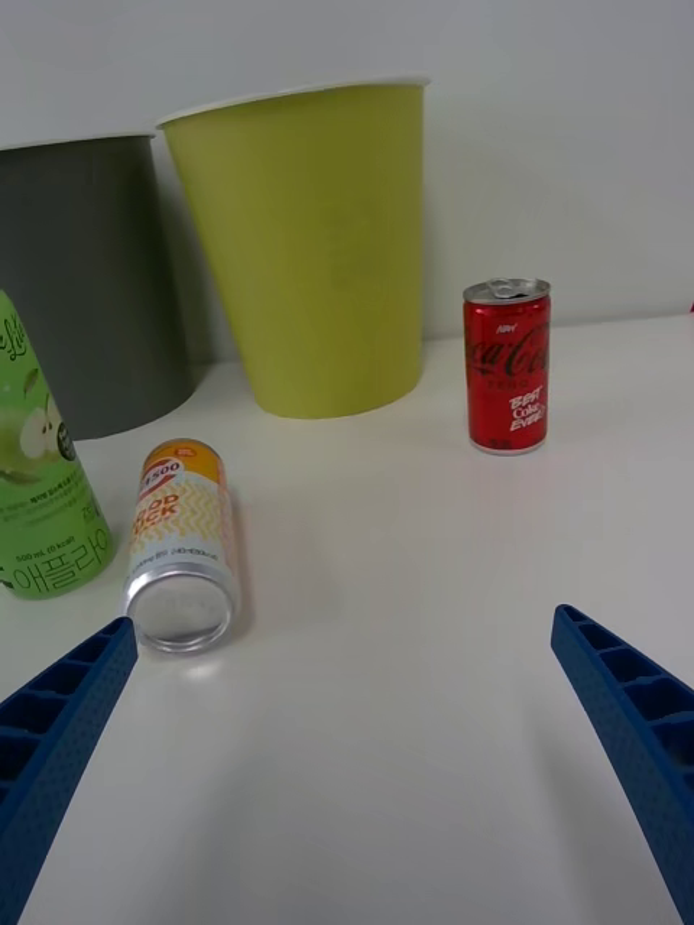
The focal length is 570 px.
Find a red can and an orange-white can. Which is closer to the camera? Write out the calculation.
Red can: at (506, 336), depth ≈ 33.5 cm
Orange-white can: at (184, 573), depth ≈ 23.9 cm
Comparison: 23.9 < 33.5
Closer to the camera: orange-white can
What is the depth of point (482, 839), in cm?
17.9
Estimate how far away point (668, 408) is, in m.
0.403
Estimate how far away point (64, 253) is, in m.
0.421
